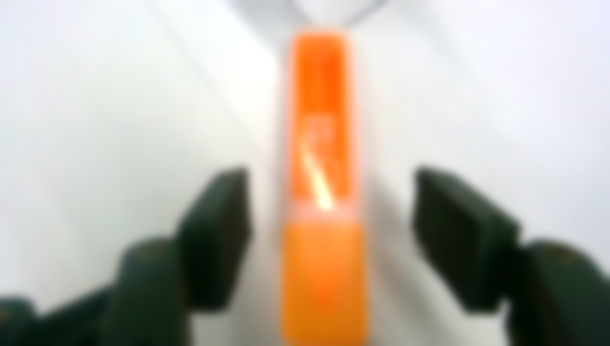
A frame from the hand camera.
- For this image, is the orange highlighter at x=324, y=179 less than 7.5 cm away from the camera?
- no
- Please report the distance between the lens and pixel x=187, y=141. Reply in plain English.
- Around 12.6 cm.
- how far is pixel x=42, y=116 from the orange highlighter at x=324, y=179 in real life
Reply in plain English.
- Looks like 12.1 cm.
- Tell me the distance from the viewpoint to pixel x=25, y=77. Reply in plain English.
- It's roughly 13.4 cm from the lens.
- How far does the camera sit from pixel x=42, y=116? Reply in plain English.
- Somewhere near 12.9 cm.
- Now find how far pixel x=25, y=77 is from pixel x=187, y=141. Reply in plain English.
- About 7.9 cm.
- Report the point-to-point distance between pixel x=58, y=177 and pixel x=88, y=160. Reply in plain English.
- Around 1.3 cm.
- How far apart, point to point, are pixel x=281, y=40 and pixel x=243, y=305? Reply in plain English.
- Somewhere around 10.9 cm.
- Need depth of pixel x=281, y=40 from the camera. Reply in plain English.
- Close to 13.8 cm.
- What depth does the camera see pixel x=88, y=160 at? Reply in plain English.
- Around 12.5 cm.
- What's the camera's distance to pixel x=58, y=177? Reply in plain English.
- Approximately 12.3 cm.
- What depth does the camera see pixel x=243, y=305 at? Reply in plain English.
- 11.1 cm, roughly.
